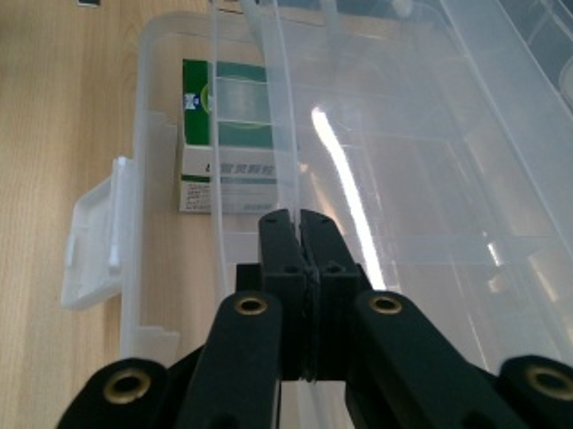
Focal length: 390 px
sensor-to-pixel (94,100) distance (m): 0.33
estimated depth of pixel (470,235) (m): 0.22
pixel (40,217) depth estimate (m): 0.26
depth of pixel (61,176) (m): 0.29
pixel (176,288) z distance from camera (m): 0.27
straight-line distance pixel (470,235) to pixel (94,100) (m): 0.32
